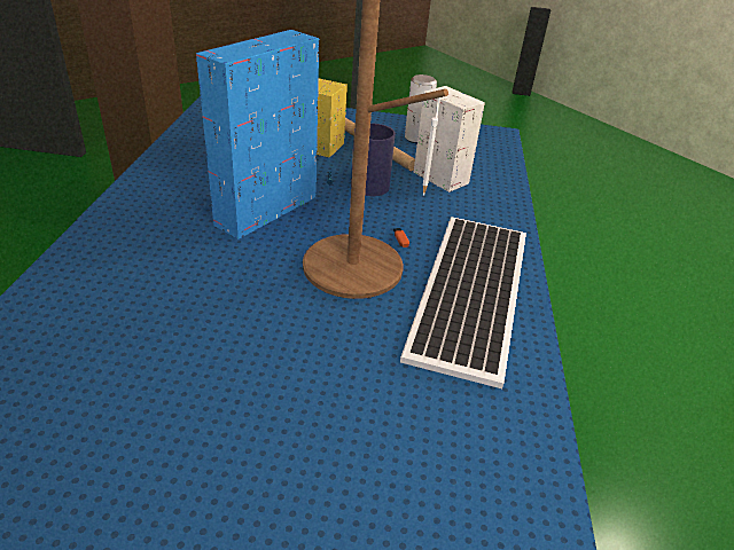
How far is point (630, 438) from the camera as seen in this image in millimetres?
1716

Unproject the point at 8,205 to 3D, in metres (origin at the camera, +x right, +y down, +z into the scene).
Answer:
(-1.464, -0.284, 2.455)

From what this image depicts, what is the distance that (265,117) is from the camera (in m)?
0.877

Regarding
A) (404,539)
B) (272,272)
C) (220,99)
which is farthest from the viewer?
(272,272)

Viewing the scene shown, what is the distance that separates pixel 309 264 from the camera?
88.3cm

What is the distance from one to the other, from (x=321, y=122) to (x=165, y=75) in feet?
3.944

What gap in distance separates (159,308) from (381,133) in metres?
0.511

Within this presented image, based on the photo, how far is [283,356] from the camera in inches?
29.43

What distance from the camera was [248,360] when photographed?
73.9 centimetres

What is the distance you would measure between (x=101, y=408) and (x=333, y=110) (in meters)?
0.705

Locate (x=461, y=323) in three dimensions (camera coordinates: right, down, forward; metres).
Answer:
(0.128, 0.066, 0.797)

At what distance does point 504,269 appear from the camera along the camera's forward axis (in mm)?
900

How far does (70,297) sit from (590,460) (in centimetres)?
140.9

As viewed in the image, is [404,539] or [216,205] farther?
[216,205]

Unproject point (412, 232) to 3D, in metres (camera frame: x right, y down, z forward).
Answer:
(0.077, -0.072, 0.998)

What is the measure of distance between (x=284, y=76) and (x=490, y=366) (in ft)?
1.668

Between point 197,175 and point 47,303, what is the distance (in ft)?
1.277

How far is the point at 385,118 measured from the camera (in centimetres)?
137.4

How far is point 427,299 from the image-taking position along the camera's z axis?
835mm

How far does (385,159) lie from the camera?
1.048m

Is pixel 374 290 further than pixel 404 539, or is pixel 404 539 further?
pixel 374 290

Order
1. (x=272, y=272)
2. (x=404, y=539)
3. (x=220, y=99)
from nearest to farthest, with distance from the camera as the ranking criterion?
(x=404, y=539) → (x=220, y=99) → (x=272, y=272)

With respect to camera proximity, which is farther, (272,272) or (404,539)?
(272,272)
